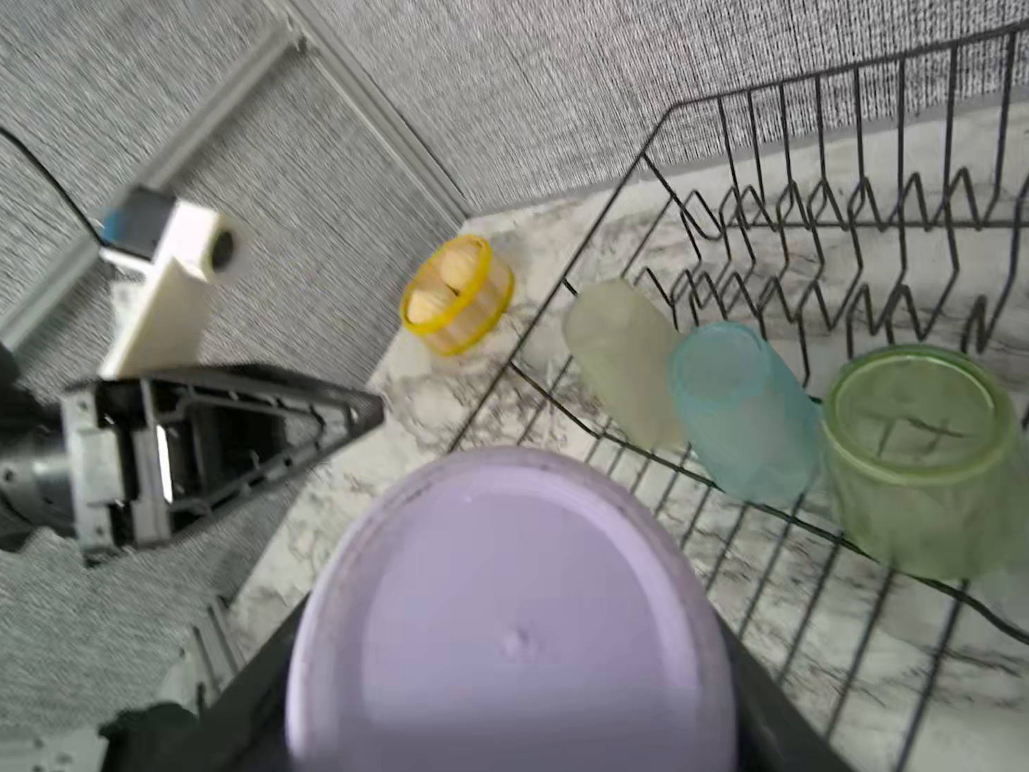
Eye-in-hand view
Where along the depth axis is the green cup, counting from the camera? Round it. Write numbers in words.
Nineteen centimetres
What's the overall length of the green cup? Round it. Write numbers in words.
Eleven centimetres
